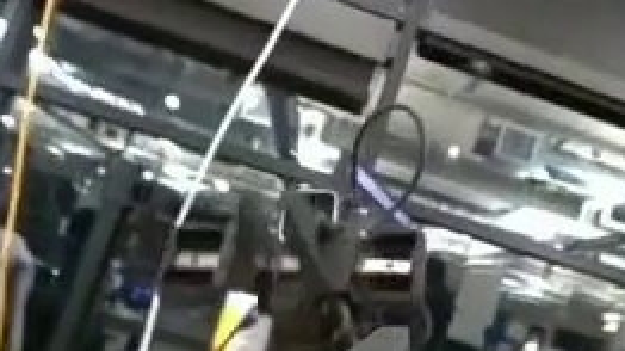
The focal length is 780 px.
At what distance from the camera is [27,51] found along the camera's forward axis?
336.3cm

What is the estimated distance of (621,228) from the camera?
3357mm

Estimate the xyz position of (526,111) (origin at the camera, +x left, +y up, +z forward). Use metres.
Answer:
(-0.960, 0.293, 3.395)

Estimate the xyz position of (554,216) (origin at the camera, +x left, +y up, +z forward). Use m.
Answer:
(-1.091, -0.179, 3.362)

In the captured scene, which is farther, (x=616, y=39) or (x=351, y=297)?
(x=616, y=39)

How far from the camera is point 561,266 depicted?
11.028 feet

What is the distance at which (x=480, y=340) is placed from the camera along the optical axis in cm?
334.8

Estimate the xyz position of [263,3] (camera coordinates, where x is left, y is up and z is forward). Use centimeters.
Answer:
(17.7, 68.0, 321.4)

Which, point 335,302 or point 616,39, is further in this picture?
point 616,39

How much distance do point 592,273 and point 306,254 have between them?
3102 mm

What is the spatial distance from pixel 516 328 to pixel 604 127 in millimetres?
1002

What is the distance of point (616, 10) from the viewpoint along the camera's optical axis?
3.271 m

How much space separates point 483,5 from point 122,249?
7.658 feet

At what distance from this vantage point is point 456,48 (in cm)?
327.6

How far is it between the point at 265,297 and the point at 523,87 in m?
2.972

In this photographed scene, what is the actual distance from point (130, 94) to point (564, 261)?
1991mm

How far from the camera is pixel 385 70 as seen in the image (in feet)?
10.740

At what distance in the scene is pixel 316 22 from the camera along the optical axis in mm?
3263

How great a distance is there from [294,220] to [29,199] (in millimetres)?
2993

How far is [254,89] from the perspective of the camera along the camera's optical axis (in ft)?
11.187
